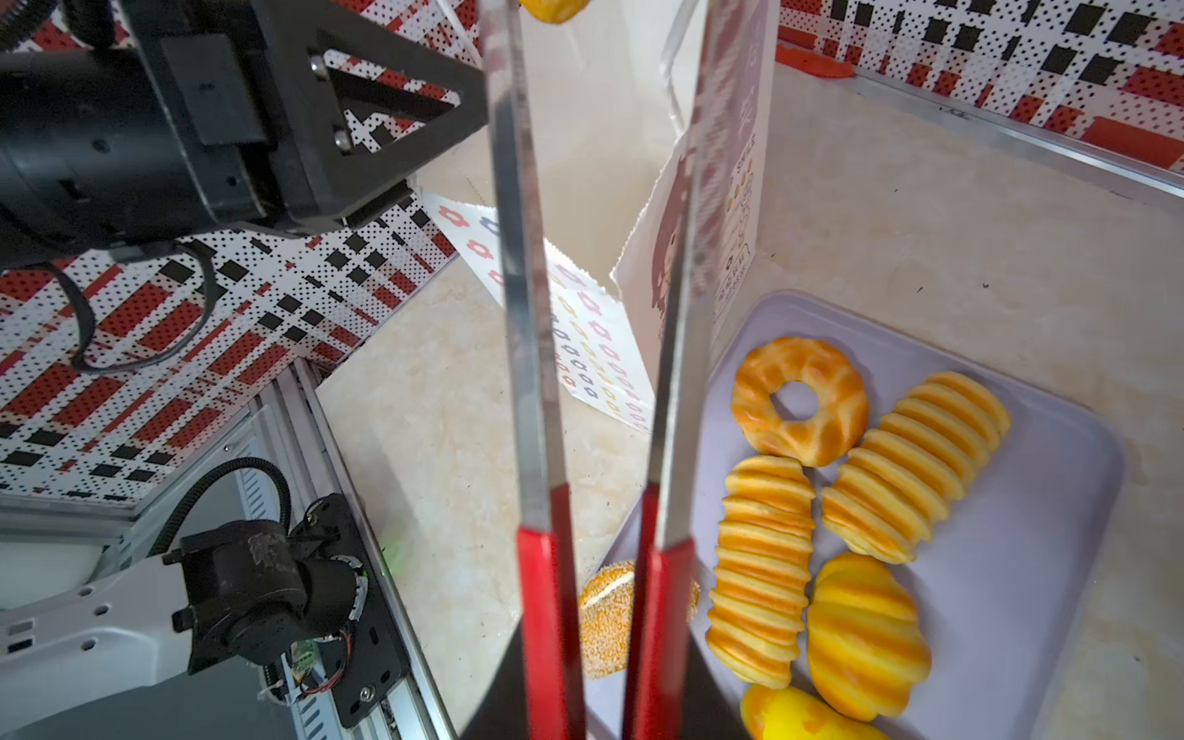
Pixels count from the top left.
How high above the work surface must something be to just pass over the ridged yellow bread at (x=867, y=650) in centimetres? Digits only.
5.0
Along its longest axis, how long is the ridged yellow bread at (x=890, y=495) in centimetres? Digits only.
14.6
